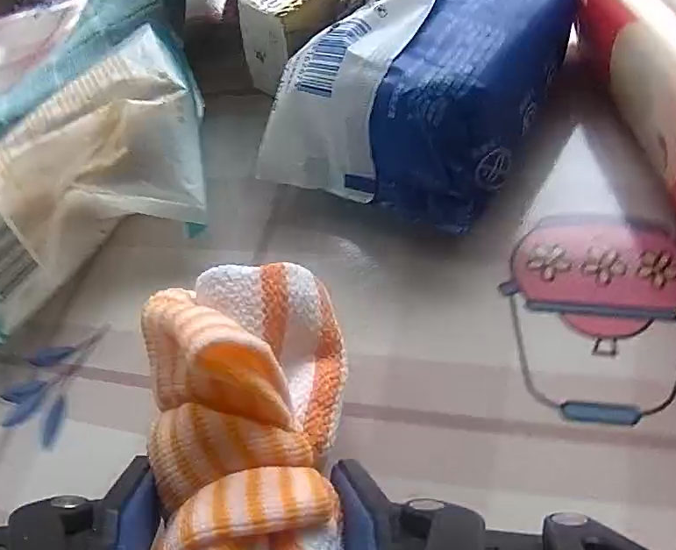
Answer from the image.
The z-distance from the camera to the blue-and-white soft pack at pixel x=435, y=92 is 8 inches.
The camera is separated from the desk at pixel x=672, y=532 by 6 inches.
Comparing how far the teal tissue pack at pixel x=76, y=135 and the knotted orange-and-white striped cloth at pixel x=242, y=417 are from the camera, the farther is the teal tissue pack.
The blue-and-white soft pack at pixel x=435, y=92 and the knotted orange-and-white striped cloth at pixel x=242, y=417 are 5 inches apart.
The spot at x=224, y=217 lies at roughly 10 inches from the camera.
